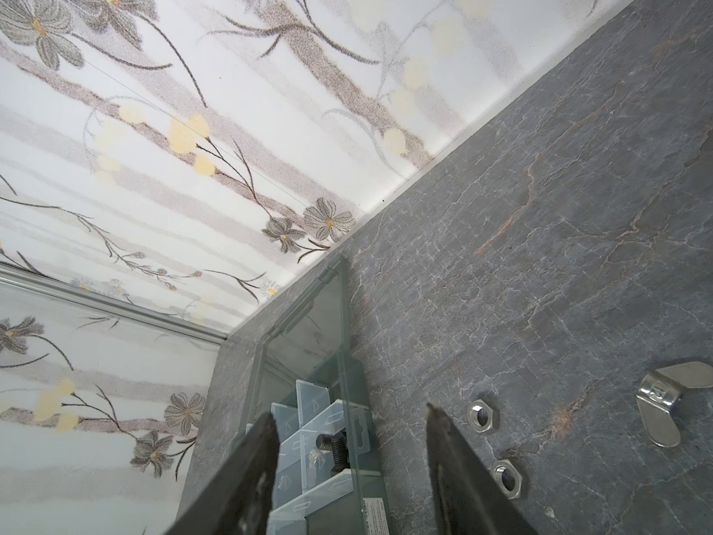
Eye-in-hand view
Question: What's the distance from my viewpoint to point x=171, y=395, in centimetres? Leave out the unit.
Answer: 83.1

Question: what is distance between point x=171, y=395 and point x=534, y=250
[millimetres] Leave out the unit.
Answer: 933

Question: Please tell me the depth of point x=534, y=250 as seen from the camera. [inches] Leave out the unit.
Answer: 11.7

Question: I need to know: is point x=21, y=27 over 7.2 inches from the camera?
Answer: Yes.

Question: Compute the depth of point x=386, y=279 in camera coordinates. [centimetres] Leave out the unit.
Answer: 45.0

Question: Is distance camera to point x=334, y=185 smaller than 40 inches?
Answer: Yes.

